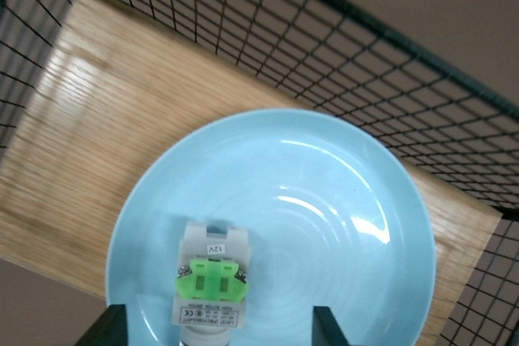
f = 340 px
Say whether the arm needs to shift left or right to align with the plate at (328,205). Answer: right
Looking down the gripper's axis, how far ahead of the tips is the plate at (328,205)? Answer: roughly 4.4 centimeters
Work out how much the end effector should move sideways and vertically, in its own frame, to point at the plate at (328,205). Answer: 6.3 centimeters to the right, 5.4 centimeters up
